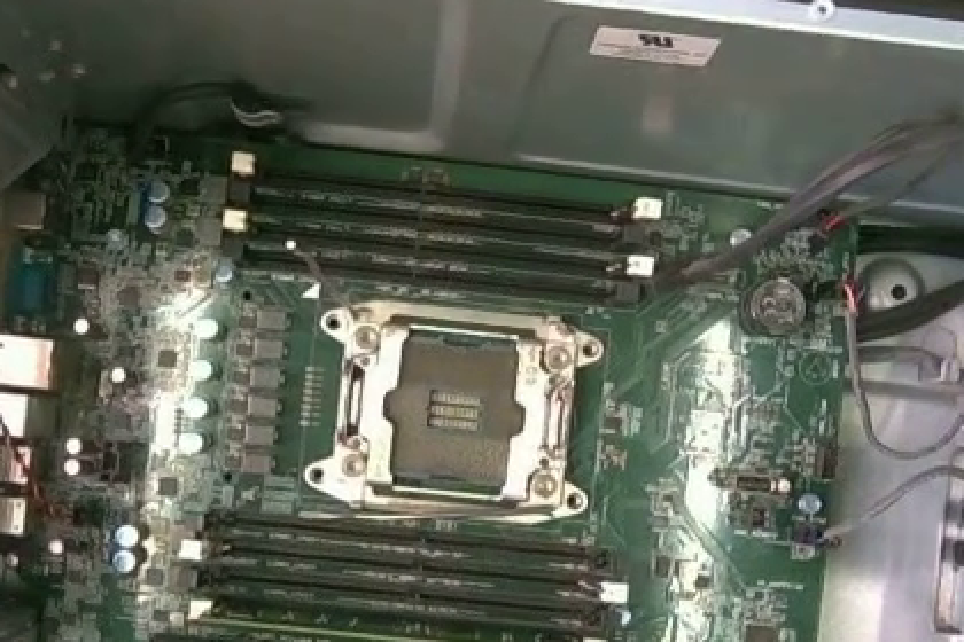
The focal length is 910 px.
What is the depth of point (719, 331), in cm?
33.5
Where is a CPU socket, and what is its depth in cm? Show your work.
Position in the image: (455, 395)
Endpoints: (338, 403), (569, 427)
Size in pixels = sqrt((569 - 338)**2 + (427 - 403)**2) = 232 px
Physical size ~ 8.4 cm
Distance from the camera = focal length * physical size / size in pixels = 910 * 8.4 / 232 = 32.9 cm
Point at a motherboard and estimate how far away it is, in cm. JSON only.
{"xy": [384, 432], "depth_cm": 32.7}
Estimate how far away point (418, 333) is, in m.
0.330
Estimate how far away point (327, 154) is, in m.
0.331
